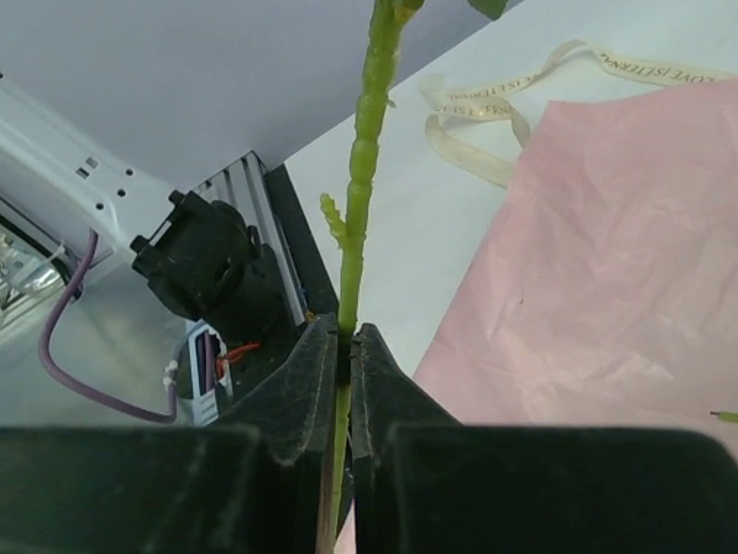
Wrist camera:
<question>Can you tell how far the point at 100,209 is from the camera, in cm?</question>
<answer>Its depth is about 42 centimeters.</answer>
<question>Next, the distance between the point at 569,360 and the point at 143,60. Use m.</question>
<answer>That's roughly 0.58 meters.</answer>
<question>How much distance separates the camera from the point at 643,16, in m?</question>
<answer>About 0.56 meters.</answer>
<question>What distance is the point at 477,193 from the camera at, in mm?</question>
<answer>519 millimeters, roughly.</answer>
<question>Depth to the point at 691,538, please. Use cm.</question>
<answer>Close to 3 centimeters.</answer>
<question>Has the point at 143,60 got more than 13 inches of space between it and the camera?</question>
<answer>Yes.</answer>
